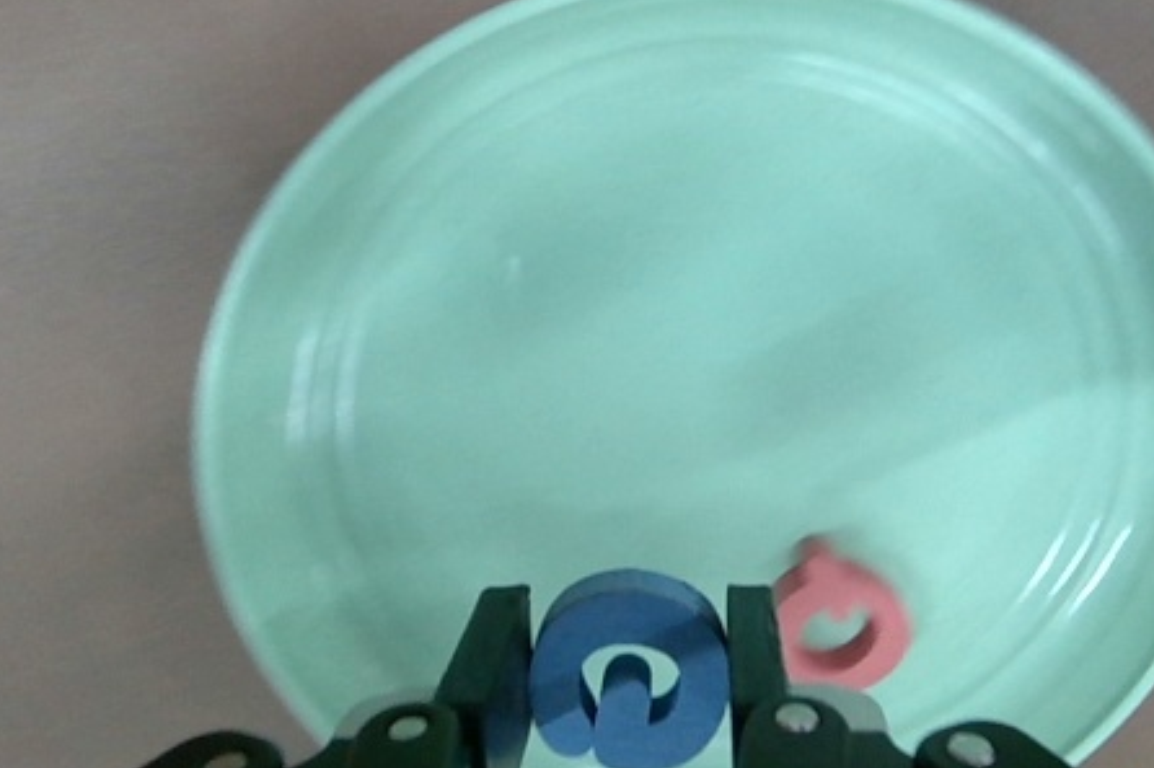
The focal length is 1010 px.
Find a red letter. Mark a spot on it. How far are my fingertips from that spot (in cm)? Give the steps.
Where the fingertips would meet: pixel (625, 639), depth ≈ 16.4 cm
Red letter: pixel (839, 616), depth ≈ 21.9 cm
Forward = object depth - fingertip depth = 21.9 - 16.4 = 5.5 cm
Right of the fingertips ≈ 4.3 cm
Down from the fingertips ≈ 1.5 cm
Total distance = sqrt(forward^2 + right^2 + down^2) = sqrt(5.5^2 + 4.3^2 + 1.5^2) = 7.1 cm
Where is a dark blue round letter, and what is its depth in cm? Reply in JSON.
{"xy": [624, 671], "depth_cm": 14.8}
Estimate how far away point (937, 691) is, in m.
0.225
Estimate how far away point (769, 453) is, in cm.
21.1
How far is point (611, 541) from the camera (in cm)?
21.7
